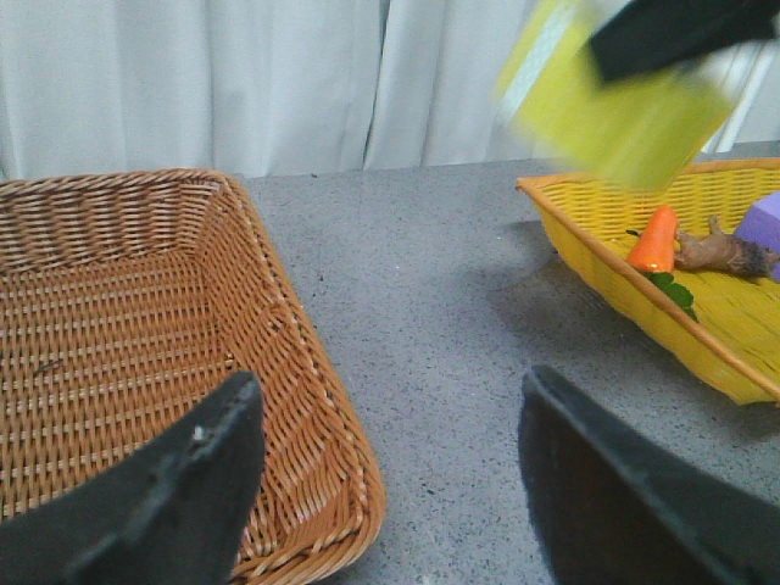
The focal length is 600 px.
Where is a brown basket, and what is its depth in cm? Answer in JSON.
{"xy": [144, 285], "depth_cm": 42.9}
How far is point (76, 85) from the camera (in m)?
0.507
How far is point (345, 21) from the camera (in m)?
0.554
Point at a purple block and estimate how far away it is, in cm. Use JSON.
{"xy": [759, 226], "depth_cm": 58.3}
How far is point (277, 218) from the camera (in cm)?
56.4
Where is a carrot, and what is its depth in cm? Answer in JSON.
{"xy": [651, 255], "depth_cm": 51.8}
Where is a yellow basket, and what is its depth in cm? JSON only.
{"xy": [726, 360], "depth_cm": 38.3}
